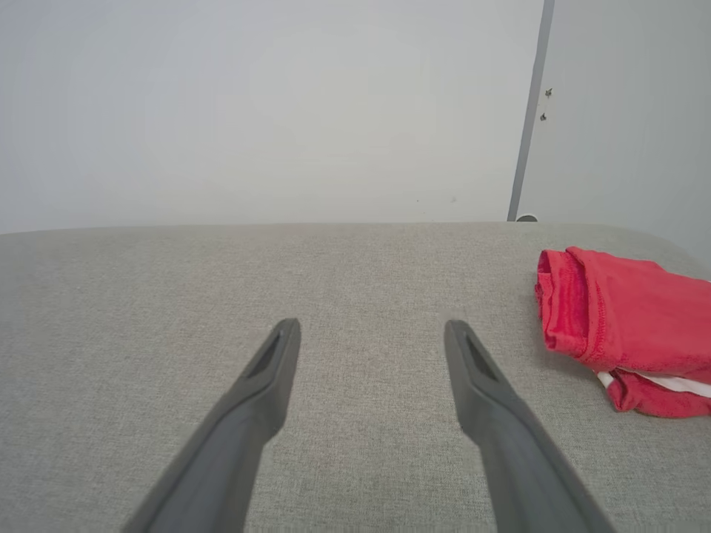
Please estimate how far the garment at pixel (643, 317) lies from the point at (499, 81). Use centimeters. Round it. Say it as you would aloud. forty-five centimetres
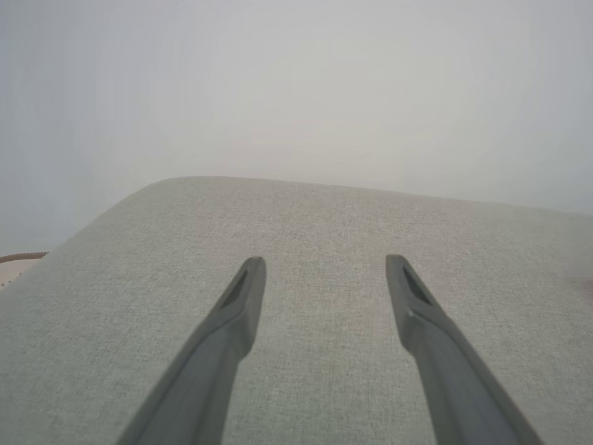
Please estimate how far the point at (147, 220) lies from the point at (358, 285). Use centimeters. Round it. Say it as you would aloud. twenty-six centimetres
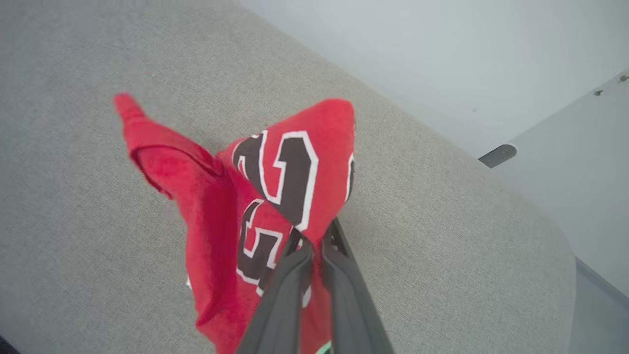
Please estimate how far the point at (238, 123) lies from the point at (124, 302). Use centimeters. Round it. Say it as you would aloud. twenty-two centimetres
